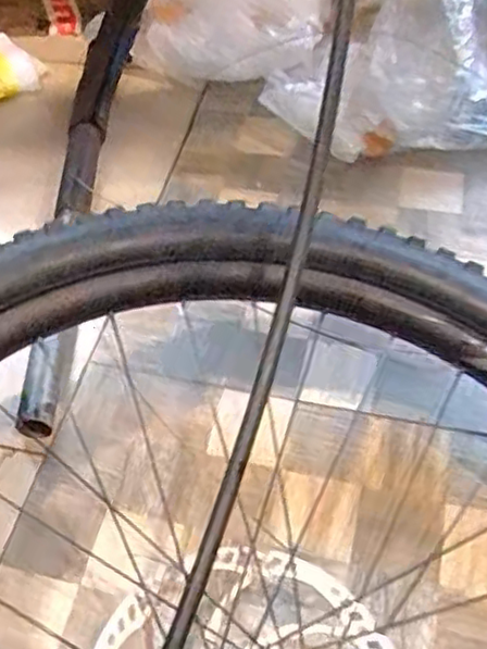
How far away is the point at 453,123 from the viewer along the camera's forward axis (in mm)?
804

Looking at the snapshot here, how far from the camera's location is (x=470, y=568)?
1.780ft

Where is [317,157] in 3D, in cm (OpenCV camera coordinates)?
(4.6, -10.6, 46.0)

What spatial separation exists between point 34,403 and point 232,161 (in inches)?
14.93

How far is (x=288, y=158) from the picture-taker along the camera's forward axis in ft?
2.69

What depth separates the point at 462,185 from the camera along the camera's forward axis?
78.8cm

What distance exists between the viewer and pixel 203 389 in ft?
2.14

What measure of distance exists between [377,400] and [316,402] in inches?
2.07

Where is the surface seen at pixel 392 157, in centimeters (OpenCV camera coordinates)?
(16.5, -18.6, 81.5)

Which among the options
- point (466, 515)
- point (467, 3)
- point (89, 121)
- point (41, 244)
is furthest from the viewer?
point (89, 121)

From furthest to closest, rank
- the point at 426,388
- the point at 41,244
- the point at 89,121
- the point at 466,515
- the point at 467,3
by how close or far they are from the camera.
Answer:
the point at 89,121 → the point at 467,3 → the point at 426,388 → the point at 466,515 → the point at 41,244

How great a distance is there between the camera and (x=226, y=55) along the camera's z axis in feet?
2.93

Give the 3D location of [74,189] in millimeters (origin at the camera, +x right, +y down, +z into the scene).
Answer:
(-189, -150, 794)

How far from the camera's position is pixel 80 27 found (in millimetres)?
1047

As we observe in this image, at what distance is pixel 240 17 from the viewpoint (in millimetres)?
896

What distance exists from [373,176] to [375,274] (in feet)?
1.00

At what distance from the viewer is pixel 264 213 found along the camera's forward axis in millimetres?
550

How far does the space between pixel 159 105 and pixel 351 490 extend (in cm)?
59.4

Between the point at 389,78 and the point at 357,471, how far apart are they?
0.43 meters

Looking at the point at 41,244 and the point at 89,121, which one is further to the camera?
the point at 89,121

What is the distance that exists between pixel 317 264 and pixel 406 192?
0.30 metres

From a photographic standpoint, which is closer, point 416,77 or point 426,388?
point 426,388
